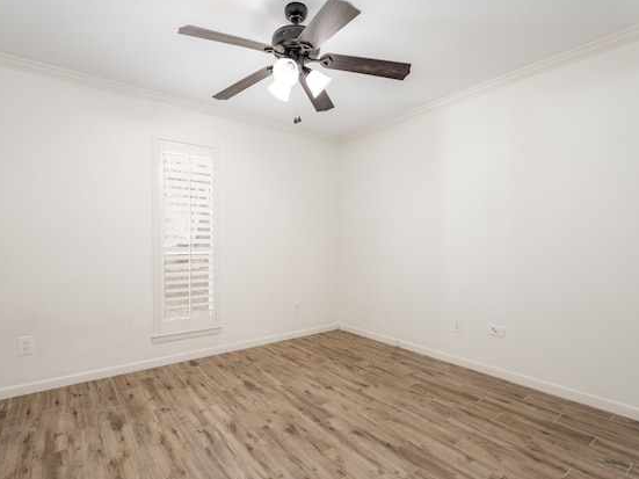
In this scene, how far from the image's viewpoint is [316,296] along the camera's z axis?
4285 millimetres

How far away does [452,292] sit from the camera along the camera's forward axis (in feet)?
10.9

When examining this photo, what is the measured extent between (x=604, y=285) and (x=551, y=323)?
442mm

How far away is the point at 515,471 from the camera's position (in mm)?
1742

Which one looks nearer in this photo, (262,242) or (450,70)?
(450,70)

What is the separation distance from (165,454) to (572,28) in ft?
11.8

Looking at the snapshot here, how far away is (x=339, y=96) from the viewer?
10.6ft

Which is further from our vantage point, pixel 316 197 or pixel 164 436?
pixel 316 197

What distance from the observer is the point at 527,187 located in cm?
284

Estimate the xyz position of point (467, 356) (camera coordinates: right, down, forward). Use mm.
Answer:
(1357, 1079, 3177)

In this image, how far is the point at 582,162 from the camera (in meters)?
2.57

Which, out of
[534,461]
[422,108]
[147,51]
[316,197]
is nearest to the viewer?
[534,461]

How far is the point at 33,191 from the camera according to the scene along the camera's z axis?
98.3 inches

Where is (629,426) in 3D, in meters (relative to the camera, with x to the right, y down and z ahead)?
(1.94, 1.17, 2.22)

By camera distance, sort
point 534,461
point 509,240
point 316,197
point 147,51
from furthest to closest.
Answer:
point 316,197
point 509,240
point 147,51
point 534,461

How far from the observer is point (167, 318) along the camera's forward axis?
122 inches

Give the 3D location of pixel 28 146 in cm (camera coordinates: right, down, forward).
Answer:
(-225, -72, 249)

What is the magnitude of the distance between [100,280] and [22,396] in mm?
971

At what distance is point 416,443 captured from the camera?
76.8 inches

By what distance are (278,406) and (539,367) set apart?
205 cm

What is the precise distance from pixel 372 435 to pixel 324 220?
278cm

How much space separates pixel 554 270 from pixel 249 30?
9.23 feet

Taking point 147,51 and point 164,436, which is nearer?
point 164,436
